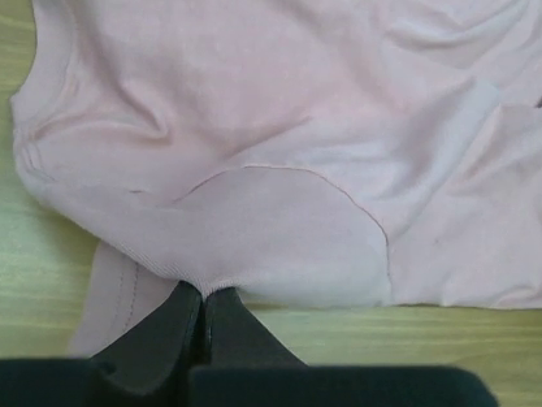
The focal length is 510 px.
By my estimate, the surface at <241, 12> is 35.2 cm from the camera.
The Euclidean distance from the surface at <475, 397> to the surface at <57, 210> measures 28.2 cm.
The camera sees the surface at <215, 16> at a depth of 34.5 cm.
In this image, the depth of the surface at <497, 60> is roughly 46.4 cm.
Between the surface at <475, 397> and the surface at <447, 311>, the more distant from the lens is the surface at <447, 311>.
Along the camera's viewing axis, the surface at <417, 362> is 38.6 cm out.
The camera is separated from the surface at <57, 210> by 28.1 cm.
